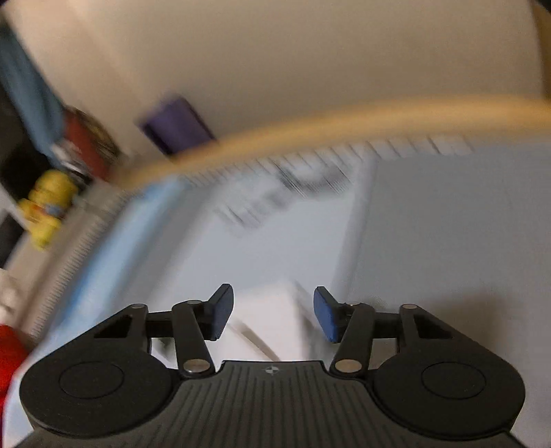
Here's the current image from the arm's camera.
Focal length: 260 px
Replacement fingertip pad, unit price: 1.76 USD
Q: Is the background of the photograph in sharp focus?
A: No, the background is noticeably blurred.
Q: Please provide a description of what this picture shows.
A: The picture shows two black gripper fingers in the foreground before a blurred grey surface with a tan edge, with several indistinct colourful items at the left.
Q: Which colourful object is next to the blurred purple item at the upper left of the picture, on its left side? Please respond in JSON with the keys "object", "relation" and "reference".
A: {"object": "blurred red item", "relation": "next to", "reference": "blurred purple item"}
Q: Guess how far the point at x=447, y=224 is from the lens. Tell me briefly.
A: I'd say 9.2 inches.
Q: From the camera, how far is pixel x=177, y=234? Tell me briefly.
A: I'd say 20.8 inches.
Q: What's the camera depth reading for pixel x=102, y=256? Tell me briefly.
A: 27.1 inches or so.
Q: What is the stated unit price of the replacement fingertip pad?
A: The stated unit price is 1.76 USD.
